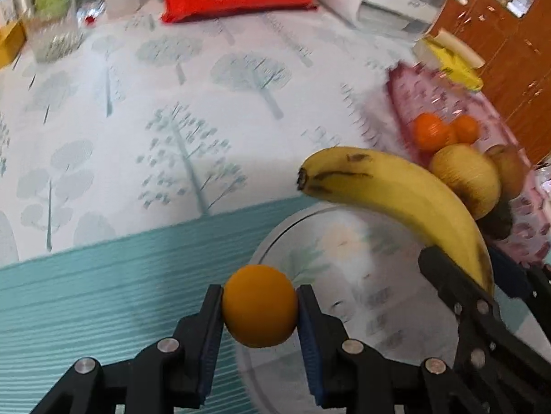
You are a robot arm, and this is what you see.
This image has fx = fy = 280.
**Question:** Quick one: tapping the banana @ [384, 183] to move it farther from the small orange citrus @ [260, 297]. right or left side, as seen in the image?
A) right
B) left
**Answer:** B

**Question:** Which side of the banana @ [384, 183], right or left, should a spoon go if it must sit between the banana @ [384, 183] and the small orange citrus @ [260, 297] in the picture?
A) right
B) left
**Answer:** B

**Question:** Scanning this photo from top to bottom, which of the small orange citrus @ [260, 297] or the banana @ [384, 183] do you reach last?
A) the small orange citrus
B) the banana
**Answer:** A

**Question:** Cutting away the image from the top down, is the banana @ [384, 183] gone before the small orange citrus @ [260, 297]?
A) yes
B) no
**Answer:** A

